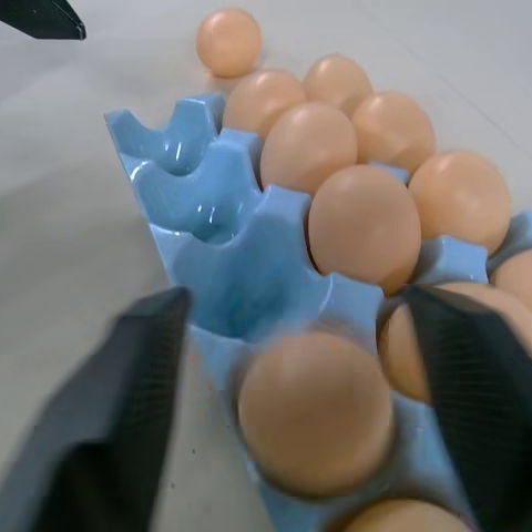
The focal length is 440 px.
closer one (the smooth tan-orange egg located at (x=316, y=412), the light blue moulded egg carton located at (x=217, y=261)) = the smooth tan-orange egg
